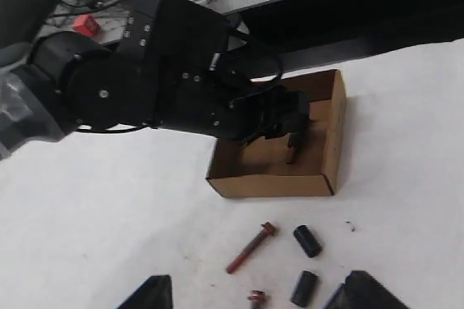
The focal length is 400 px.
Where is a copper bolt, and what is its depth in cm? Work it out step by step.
Pixel: (269, 230)
Opposite edges: (226, 272), (273, 225)
Size in pixels = sqrt((273 - 226)**2 + (272 - 225)**2) = 66 px
Physical size ~ 7.7 cm
Depth = focal length * physical size / size in pixels = 400 * 7.7 / 66 = 46.7 cm
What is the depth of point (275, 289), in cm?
44.1
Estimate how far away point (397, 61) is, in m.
0.542
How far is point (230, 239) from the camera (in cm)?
49.8
